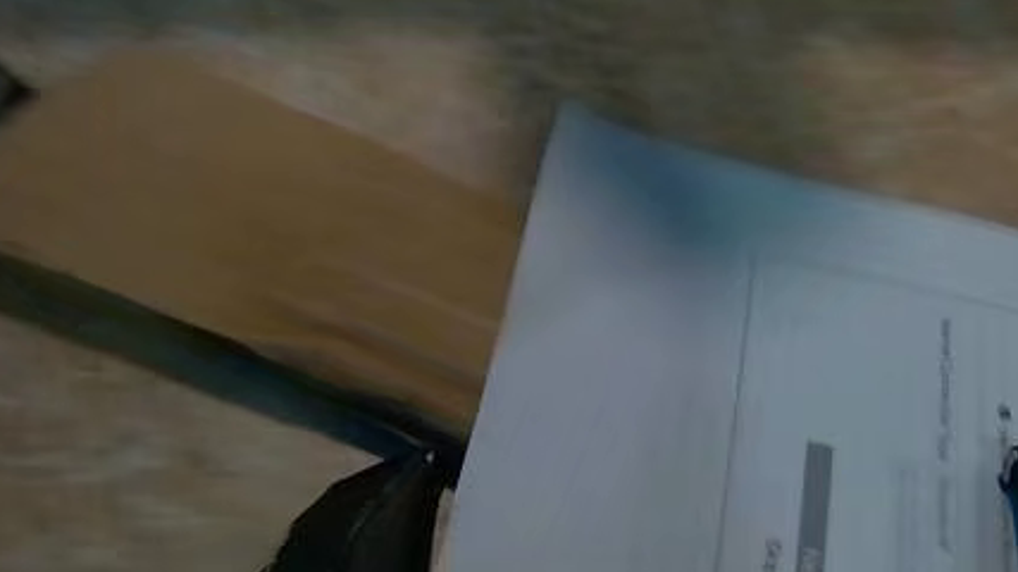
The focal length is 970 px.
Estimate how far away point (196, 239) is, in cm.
11.4
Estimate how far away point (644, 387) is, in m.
0.110
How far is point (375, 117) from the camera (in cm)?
13.9
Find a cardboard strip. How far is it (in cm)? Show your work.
Location: (201, 239)
Opposite edges: (9, 126), (501, 309)
Apparent size = sqrt((501 - 9)**2 + (309 - 126)**2) = 525 px
Actual size ~ 6.6 cm
Depth = focal length * actual size / apparent size = 970 * 6.6 / 525 = 12.2 cm
